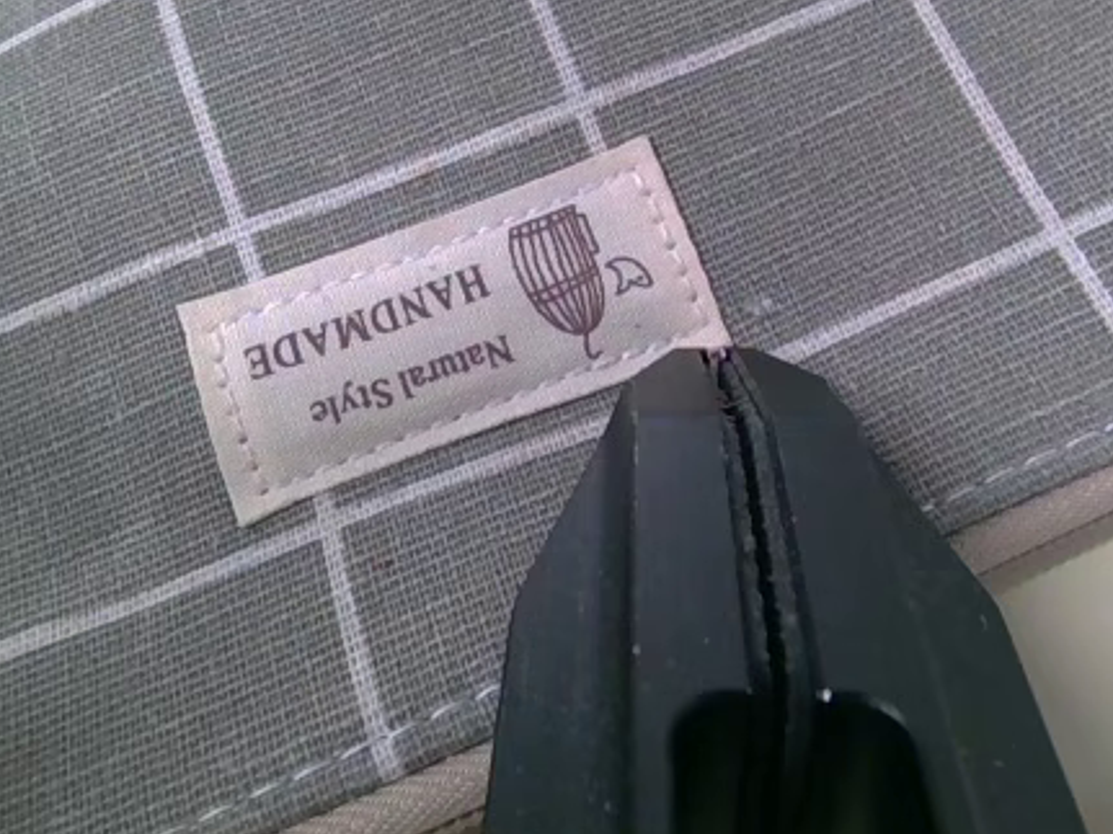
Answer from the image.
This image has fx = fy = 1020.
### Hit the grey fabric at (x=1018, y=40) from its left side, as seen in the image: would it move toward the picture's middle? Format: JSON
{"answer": "no"}

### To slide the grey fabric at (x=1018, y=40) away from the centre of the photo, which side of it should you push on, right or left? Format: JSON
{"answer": "left"}

